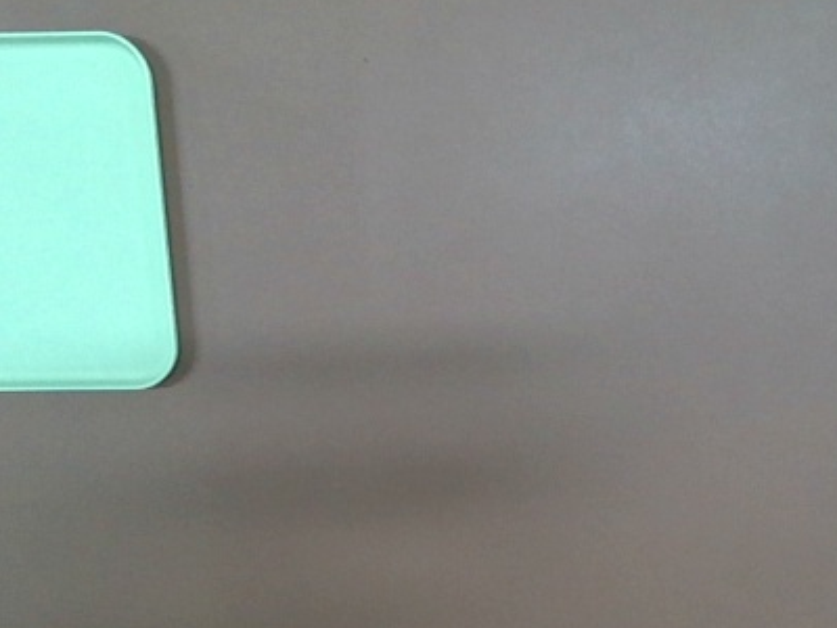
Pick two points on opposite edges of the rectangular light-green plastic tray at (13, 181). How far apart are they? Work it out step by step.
True size ≈ 27.0 cm
Opposite edges: (19, 34), (19, 388)
Apparent size = 388 - 34 = 354 px
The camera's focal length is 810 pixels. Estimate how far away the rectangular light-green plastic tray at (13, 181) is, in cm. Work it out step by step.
Distance from the camera = focal length × true size / apparent size = 810 × 27.0 / 354 = 61.8 cm
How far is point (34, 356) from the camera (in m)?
0.64
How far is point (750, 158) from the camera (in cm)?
59.8
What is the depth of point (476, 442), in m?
0.65
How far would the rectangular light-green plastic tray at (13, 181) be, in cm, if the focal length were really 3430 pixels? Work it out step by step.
Distance from the camera = focal length × true size / apparent size = 3430 × 27.0 / 354 = 261.6 cm
